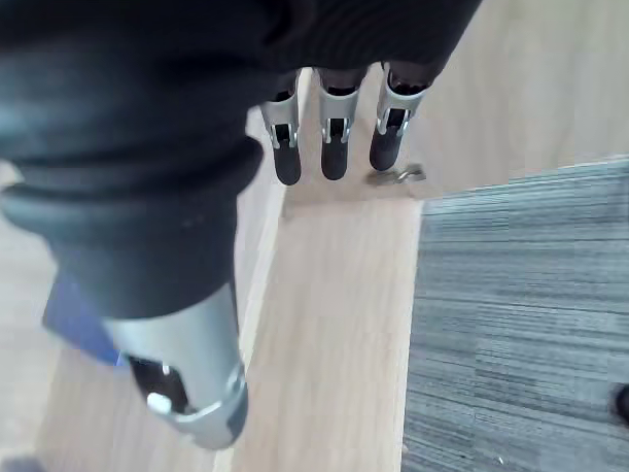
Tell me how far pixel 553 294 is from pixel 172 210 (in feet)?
2.086

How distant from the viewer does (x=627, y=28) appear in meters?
0.303

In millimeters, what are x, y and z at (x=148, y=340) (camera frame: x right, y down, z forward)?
(-34, 22, 62)

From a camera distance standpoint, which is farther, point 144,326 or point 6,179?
point 6,179

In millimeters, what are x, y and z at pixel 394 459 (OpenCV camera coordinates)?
(140, 390, 539)

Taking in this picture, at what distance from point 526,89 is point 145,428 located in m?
0.545

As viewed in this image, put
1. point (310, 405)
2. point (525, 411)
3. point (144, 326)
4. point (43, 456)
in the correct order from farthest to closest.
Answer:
point (310, 405) > point (525, 411) > point (43, 456) > point (144, 326)

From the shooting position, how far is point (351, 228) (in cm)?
66.8

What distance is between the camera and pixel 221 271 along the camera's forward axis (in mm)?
67

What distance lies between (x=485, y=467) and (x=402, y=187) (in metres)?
0.493

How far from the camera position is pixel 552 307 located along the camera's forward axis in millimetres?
519

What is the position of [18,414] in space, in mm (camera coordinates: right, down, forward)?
(-384, 232, 374)

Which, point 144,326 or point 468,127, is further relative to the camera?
point 468,127

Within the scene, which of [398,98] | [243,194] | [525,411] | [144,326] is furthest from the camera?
[525,411]

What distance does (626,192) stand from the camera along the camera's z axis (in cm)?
51.0

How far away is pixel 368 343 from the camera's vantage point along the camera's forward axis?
1.926 ft

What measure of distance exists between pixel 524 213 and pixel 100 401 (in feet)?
2.294

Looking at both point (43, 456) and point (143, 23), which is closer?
point (143, 23)

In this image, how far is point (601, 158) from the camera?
1.659 ft

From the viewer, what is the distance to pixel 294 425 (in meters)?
0.608

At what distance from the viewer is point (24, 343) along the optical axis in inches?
15.15

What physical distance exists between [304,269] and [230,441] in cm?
62.2

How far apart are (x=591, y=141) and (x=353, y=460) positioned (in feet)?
2.073
